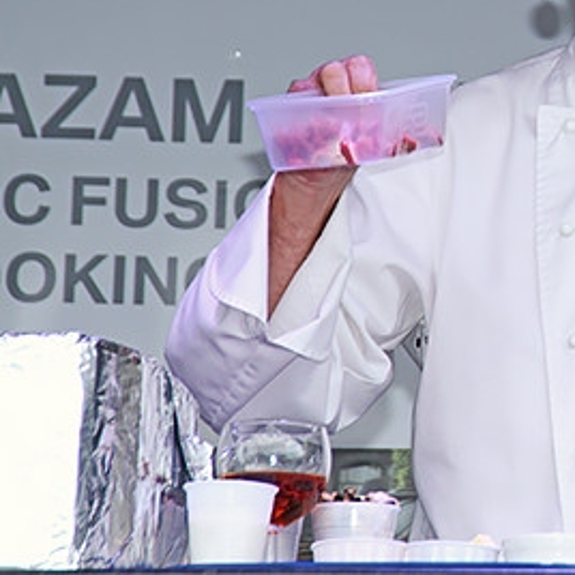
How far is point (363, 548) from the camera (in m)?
4.45
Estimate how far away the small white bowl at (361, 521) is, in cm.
451.7
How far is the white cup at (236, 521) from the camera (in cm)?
443.4
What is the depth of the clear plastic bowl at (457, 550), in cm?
444.0
